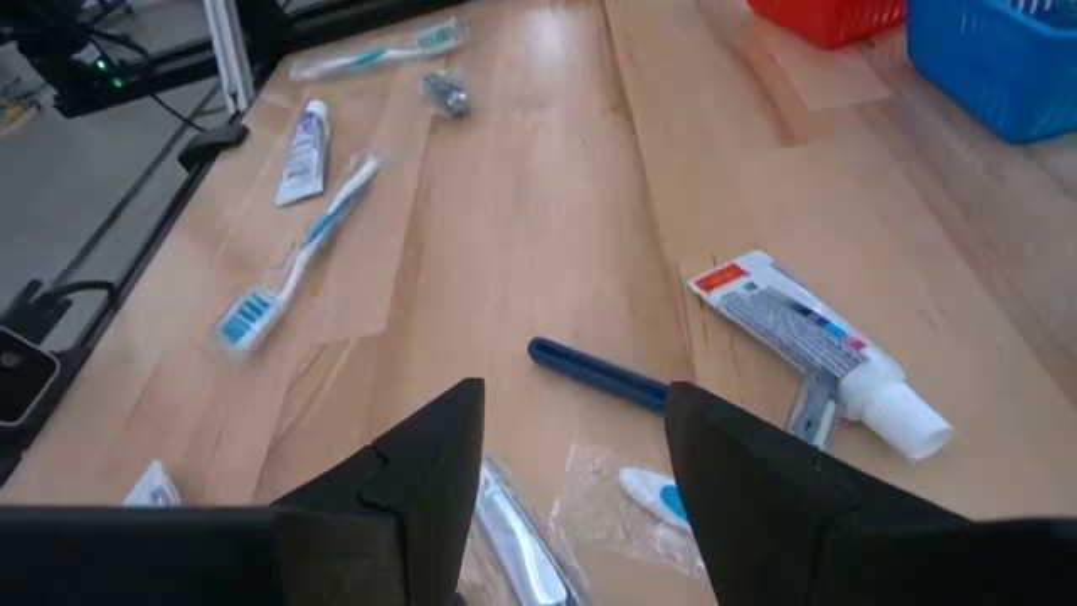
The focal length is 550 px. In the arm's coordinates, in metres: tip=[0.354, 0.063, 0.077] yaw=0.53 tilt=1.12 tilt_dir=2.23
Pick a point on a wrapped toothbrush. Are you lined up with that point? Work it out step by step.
Wrapped toothbrush: pixel (653, 490)
Spot straight below the gripper: (641, 552)
Error right in the picture ≈ 0.007 m
Error up in the picture ≈ 0.018 m
Picture right, in the arm's axes = (cos(yaw), sin(yaw)) = (cos(0.53), sin(0.53)) = (0.863, 0.506)
Picture up, in the arm's axes = (-sin(yaw), cos(yaw)) = (-0.506, 0.863)
Move = error right × picture right + error up × picture up = 0.007 × (0.863, 0.506) + 0.018 × (-0.506, 0.863) = (-0.003, 0.019) m
Goal = tip + move = (0.354, 0.063) + (-0.003, 0.019) = (0.351, 0.082) m
Distance to move = √((-0.003)² + 0.019²) = 0.019 m
Lined up (within 0.02 m)? 0.019 < 0.02, so yes
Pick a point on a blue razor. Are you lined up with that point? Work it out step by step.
Blue razor: pixel (599, 374)
Spot straight below the gripper: (641, 552)
Error right in the picture ≈ -0.006 m
Error up in the picture ≈ 0.065 m
Picture right, in the arm's axes = (cos(yaw), sin(yaw)) = (cos(0.53), sin(0.53)) = (0.863, 0.506)
Picture up, in the arm's axes = (-sin(yaw), cos(yaw)) = (-0.506, 0.863)
Move = error right × picture right + error up × picture up = -0.006 × (0.863, 0.506) + 0.065 × (-0.506, 0.863) = (-0.038, 0.053) m
Goal = tip + move = (0.354, 0.063) + (-0.038, 0.053) = (0.316, 0.116) m
Distance to move = √((-0.038)² + 0.053²) = 0.065 m
Lined up (within 0.02 m)? 0.065 ≥ 0.02, so no
